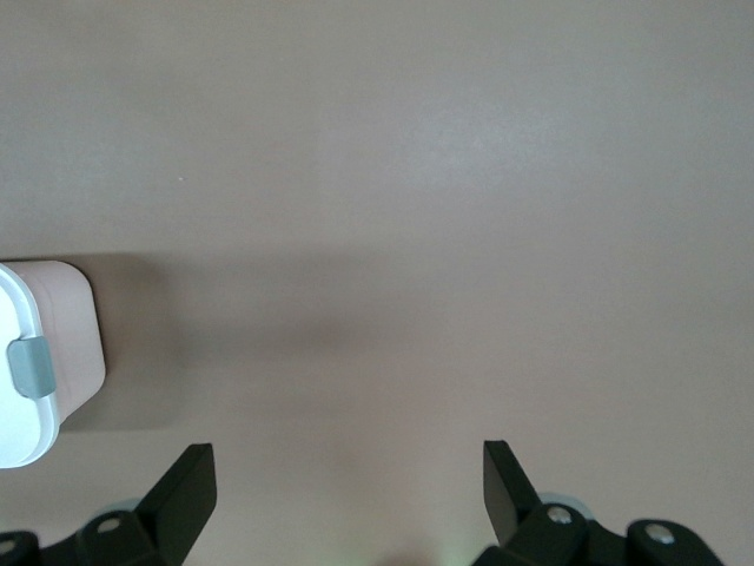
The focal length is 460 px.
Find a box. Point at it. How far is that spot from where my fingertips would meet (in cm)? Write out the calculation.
Where the fingertips would meet: at (349, 451), depth: about 16.4 cm
Box: at (47, 366), depth: about 49.0 cm
Forward = object depth - fingertip depth = 49.0 - 16.4 = 32.6 cm
Right of the fingertips: about -34.9 cm
Down from the fingertips: about 2.8 cm
Total distance = sqrt(forward^2 + right^2 + down^2) = sqrt(32.6^2 + (-34.9)^2 + 2.8^2) = 47.8 cm
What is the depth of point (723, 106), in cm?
53.1
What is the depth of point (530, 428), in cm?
62.7
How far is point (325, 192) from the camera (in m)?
0.57
